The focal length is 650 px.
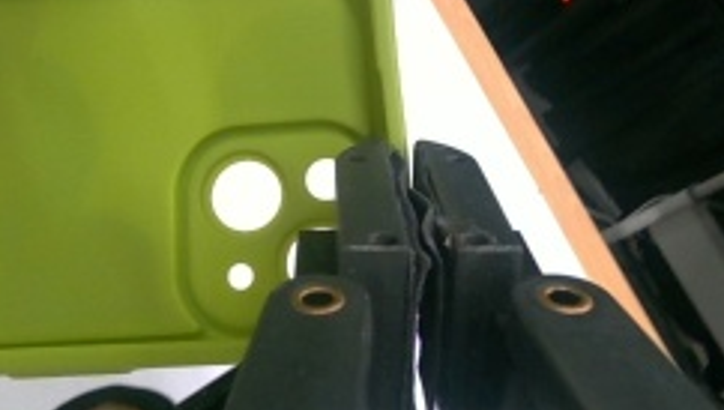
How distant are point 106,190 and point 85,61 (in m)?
0.02

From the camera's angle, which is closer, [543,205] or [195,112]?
[195,112]

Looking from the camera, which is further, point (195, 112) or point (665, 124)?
point (665, 124)

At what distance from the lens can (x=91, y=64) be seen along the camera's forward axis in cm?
9.8

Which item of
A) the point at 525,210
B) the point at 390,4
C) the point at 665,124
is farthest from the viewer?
the point at 665,124

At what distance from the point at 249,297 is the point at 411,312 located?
0.03 metres

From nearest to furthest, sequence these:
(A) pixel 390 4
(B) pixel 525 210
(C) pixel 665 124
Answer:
(A) pixel 390 4 < (B) pixel 525 210 < (C) pixel 665 124

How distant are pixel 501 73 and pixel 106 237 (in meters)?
0.47

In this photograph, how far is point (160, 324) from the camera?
95mm

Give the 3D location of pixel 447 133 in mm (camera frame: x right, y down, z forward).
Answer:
(51, -44, 393)

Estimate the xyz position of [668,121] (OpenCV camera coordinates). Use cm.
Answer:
(88.3, -24.4, 188.3)

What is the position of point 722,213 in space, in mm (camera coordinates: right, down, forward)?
(895, 20, 1643)

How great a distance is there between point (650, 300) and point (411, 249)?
83.57 inches

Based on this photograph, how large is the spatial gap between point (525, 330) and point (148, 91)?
2.57 inches

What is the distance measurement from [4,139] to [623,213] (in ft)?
7.00

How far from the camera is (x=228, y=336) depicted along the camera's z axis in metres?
0.10

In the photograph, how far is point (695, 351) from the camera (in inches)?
78.61

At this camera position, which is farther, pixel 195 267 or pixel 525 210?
pixel 525 210

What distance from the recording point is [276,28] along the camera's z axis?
0.10m

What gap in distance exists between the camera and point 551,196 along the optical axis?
0.49 meters

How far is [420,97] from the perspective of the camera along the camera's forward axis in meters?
0.39

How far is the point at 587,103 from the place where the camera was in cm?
199.8

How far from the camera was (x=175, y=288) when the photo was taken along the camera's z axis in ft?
0.31
